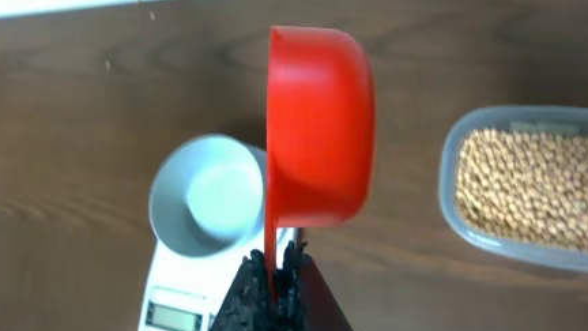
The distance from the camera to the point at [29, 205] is 591 millimeters.
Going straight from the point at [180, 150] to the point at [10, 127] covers 401 millimeters.
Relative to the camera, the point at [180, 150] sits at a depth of 437 millimeters.
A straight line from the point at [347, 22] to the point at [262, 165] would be 228 millimeters long.
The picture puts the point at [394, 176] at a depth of 453 millimeters.
